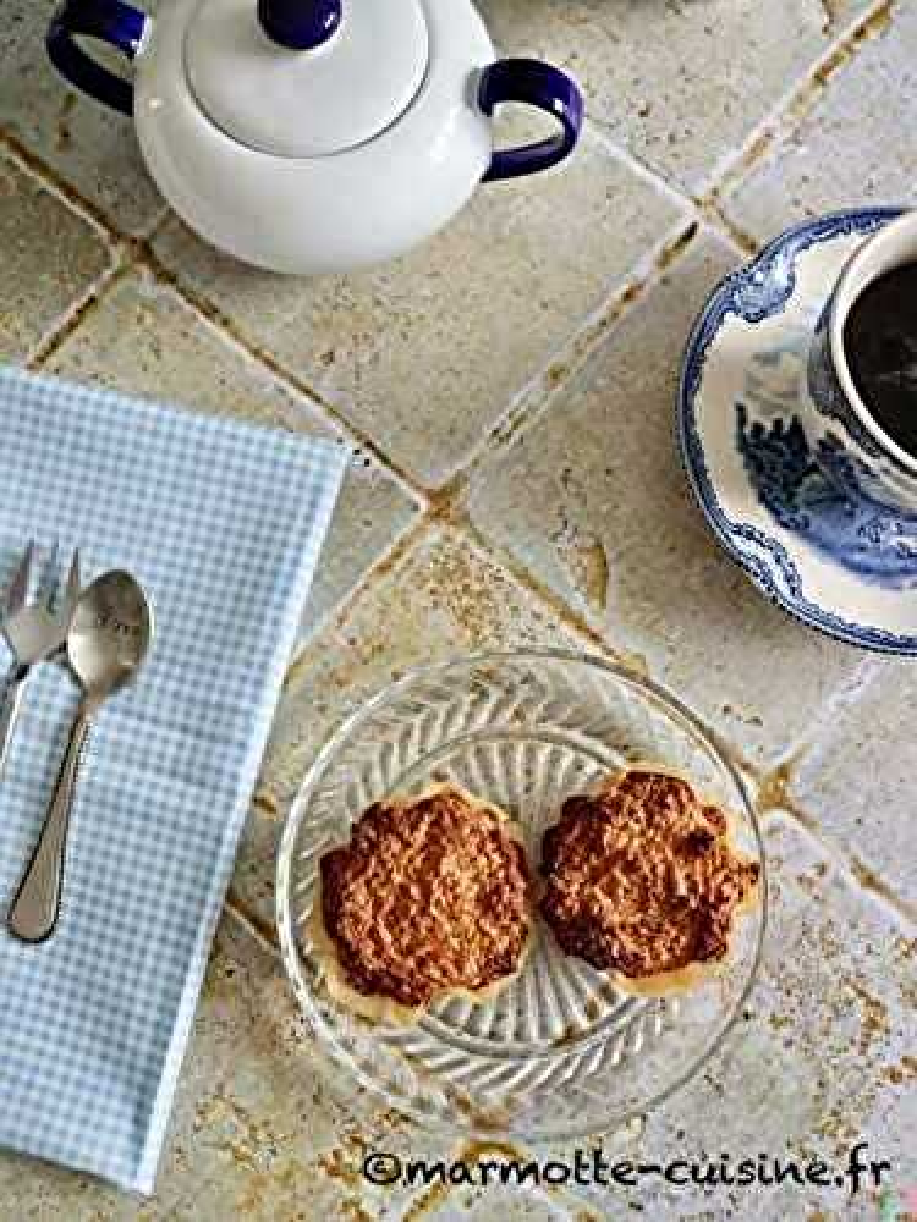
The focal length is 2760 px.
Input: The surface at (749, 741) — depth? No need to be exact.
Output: 101 cm
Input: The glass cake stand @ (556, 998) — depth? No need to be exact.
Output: 99 cm
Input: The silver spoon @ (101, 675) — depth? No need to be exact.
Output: 100 cm
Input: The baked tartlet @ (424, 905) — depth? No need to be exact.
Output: 97 cm
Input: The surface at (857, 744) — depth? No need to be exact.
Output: 101 cm
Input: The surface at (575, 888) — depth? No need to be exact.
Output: 96 cm
